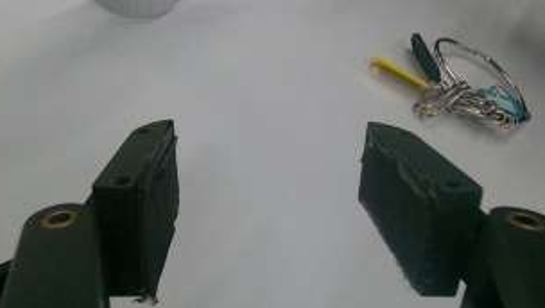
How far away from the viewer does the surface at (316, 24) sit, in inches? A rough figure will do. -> 12
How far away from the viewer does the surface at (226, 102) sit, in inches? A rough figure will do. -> 9
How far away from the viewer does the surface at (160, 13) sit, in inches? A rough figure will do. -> 10
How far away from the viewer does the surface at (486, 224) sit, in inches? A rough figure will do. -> 3
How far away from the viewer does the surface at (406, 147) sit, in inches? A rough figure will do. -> 4
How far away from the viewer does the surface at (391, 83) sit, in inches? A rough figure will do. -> 12
